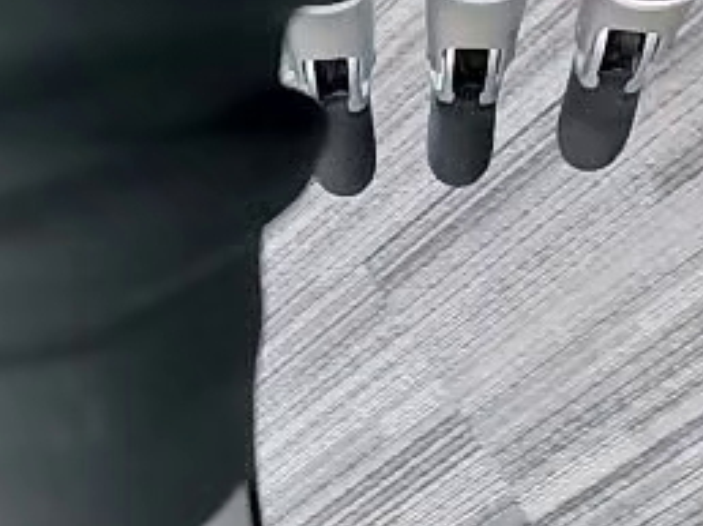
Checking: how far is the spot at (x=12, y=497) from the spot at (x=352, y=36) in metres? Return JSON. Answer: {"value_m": 0.103}
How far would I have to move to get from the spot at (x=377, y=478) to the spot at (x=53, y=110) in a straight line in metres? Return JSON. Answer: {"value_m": 0.654}
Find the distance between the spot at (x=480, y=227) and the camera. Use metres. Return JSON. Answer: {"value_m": 0.637}
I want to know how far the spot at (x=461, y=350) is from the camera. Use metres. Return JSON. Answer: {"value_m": 0.641}
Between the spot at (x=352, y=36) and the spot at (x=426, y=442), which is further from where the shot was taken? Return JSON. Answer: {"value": "spot at (x=426, y=442)"}
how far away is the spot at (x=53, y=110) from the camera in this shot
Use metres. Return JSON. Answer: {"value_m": 0.046}
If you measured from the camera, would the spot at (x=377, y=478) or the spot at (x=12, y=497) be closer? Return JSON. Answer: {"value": "spot at (x=12, y=497)"}
